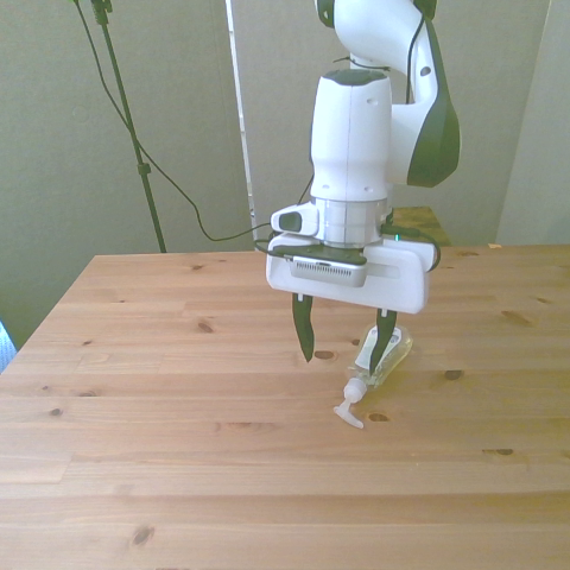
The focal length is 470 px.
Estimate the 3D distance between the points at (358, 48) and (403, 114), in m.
0.191
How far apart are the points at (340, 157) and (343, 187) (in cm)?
3.1
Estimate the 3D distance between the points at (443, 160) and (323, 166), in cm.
15.2
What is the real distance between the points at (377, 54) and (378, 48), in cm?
1.1
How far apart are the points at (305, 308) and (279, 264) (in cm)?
6.6
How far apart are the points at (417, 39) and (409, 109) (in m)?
0.127
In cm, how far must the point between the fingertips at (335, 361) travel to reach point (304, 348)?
4.4
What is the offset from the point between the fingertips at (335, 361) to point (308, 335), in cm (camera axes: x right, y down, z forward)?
-3.6, -3.4, 0.1
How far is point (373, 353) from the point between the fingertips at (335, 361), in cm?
6.2
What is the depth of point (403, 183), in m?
0.585
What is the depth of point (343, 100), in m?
0.465
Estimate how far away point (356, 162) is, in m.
0.481
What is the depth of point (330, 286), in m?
0.561
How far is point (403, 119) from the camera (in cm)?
54.6
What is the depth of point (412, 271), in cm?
51.3
